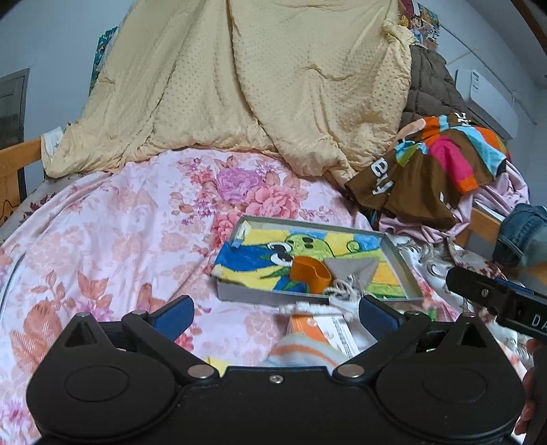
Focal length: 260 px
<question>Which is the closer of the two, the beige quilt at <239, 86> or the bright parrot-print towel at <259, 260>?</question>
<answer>the bright parrot-print towel</answer>
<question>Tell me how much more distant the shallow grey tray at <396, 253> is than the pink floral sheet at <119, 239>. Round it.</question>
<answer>15 cm</answer>
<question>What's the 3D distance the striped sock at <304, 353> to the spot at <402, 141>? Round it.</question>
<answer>70 cm</answer>
